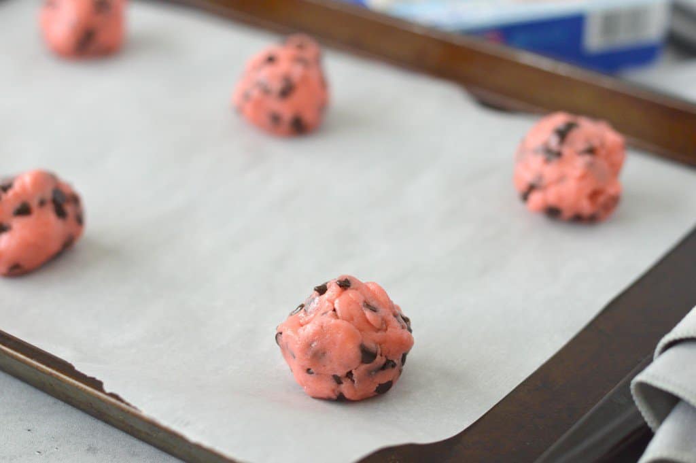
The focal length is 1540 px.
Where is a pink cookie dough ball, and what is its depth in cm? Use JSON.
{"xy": [345, 340], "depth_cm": 44.2}
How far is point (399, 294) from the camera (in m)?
0.51
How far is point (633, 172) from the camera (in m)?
0.57
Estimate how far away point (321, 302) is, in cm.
45.0
